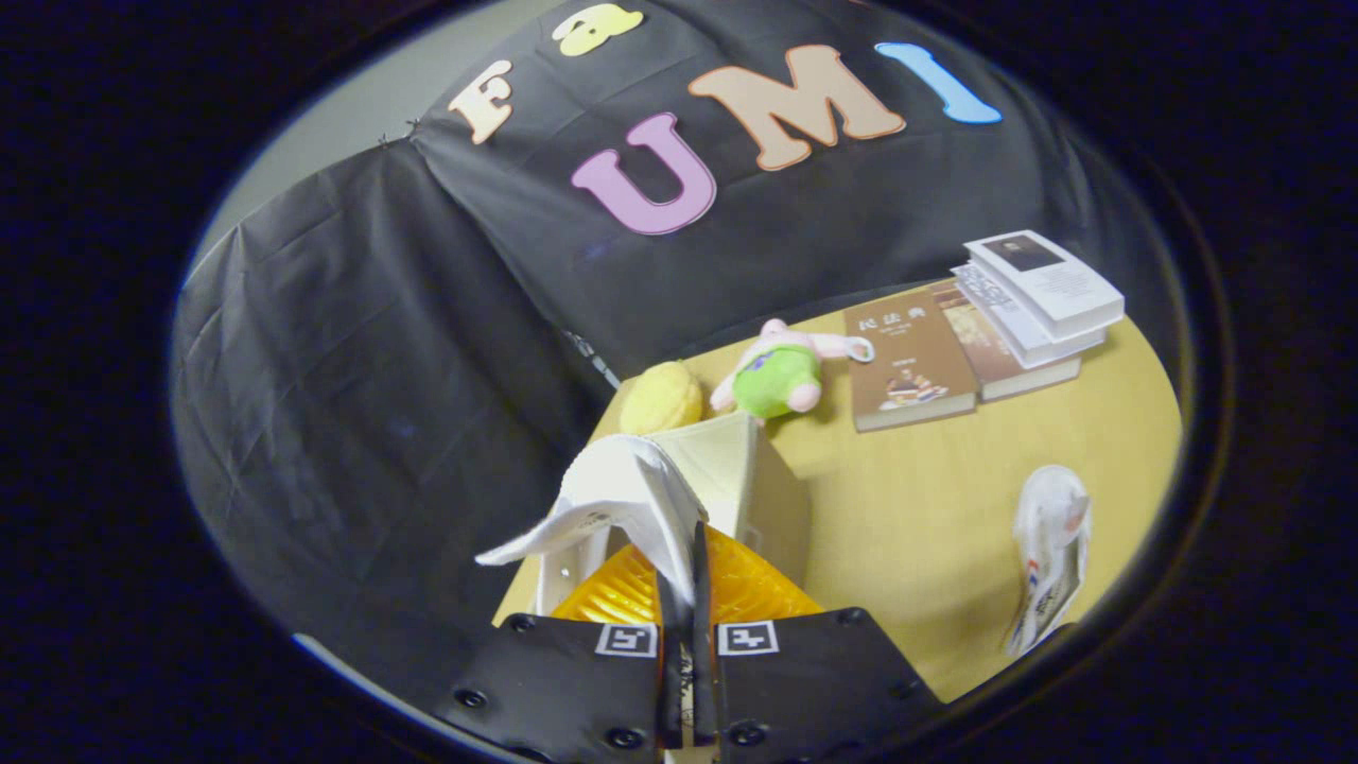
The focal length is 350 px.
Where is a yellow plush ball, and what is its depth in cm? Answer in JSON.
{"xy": [660, 399], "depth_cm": 61.9}
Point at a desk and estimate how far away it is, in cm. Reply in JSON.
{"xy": [933, 499], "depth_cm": 29.0}
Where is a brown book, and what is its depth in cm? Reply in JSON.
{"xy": [910, 361], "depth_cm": 40.5}
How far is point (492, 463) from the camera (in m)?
0.735
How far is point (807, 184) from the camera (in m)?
0.569
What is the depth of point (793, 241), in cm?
68.1
